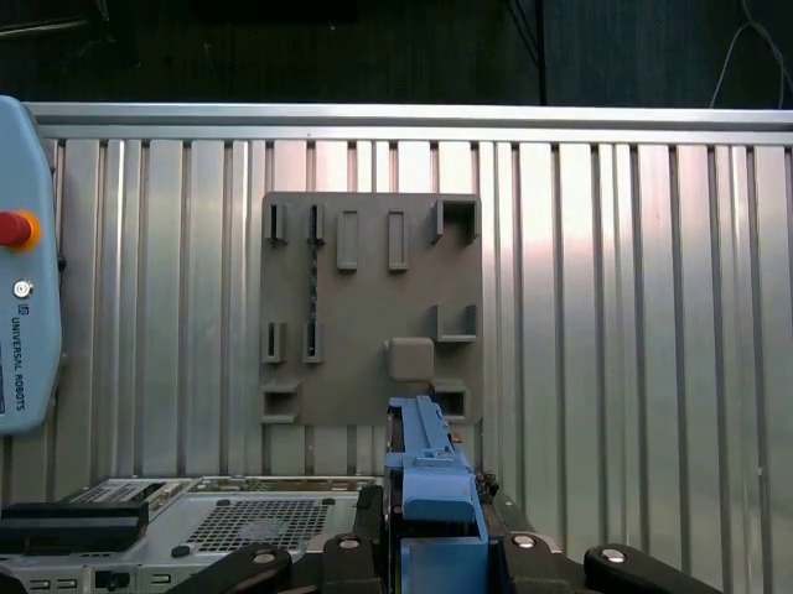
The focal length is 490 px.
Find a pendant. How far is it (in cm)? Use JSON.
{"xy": [25, 322], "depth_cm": 41.3}
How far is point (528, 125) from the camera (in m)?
0.479
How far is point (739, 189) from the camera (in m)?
0.481
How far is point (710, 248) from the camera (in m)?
0.477
